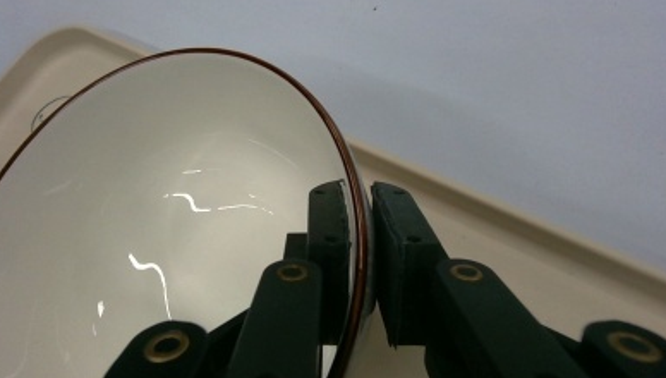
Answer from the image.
Prompt: Are the camera and the spot at pixel column 43, row 85 separated by more than 91 millimetres? Answer yes or no.
Response: yes

Prompt: How far does the camera sit from the spot at pixel column 320, row 66? A rough figure will do. Say it as you would aloud.
Response: one hundred seventy-four millimetres

Prompt: Give me the depth of the spot at pixel column 64, row 81. A rough figure will do. Say it as you would aloud.
Response: two hundred thirteen millimetres

Prompt: Guess how far the spot at pixel column 7, row 306 is from the lens. A rough figure will do. Say it as you would aloud.
Response: ninety-three millimetres

Prompt: How far off is the spot at pixel column 141, row 26 from whoever took this picture? A rough figure will do. Say it as you would aloud.
Response: two hundred seventeen millimetres

Prompt: What's the distance from my viewpoint to the spot at pixel column 548, row 78? A rough figure will do. Say it as you would aloud.
Response: one hundred forty-six millimetres

